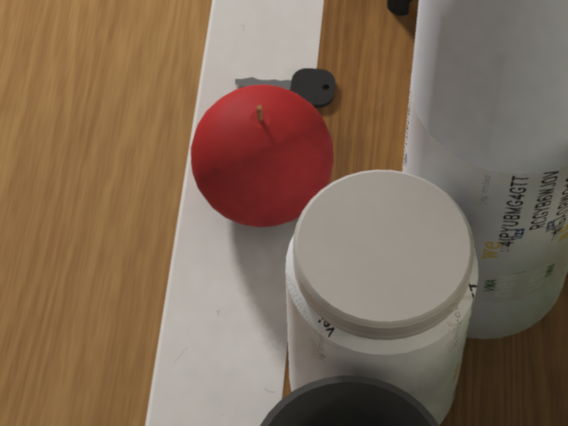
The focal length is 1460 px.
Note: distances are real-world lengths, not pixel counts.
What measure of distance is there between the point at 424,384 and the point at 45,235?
3.039 ft

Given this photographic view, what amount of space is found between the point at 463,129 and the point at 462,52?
0.154 ft

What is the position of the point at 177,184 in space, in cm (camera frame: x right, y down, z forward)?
(-11.2, -3.0, 153.6)

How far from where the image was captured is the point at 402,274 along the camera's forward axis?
59.5cm

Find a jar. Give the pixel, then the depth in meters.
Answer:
(381, 286), 0.592 meters

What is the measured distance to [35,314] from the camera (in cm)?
146.1

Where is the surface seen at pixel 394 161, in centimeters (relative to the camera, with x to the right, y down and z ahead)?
(6.0, -2.8, 78.5)

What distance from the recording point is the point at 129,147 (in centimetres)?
156.1

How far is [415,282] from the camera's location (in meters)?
0.593

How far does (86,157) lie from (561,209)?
0.982m

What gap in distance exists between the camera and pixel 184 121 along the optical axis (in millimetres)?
1577

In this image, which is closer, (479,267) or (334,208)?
(334,208)

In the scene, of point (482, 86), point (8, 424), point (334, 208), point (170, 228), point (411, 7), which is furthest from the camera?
point (170, 228)

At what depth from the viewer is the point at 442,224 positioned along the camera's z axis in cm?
60.6

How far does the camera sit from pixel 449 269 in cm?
59.5

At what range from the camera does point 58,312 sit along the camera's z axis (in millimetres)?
1462

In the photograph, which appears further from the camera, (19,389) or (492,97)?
(19,389)

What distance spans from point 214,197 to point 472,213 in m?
0.153
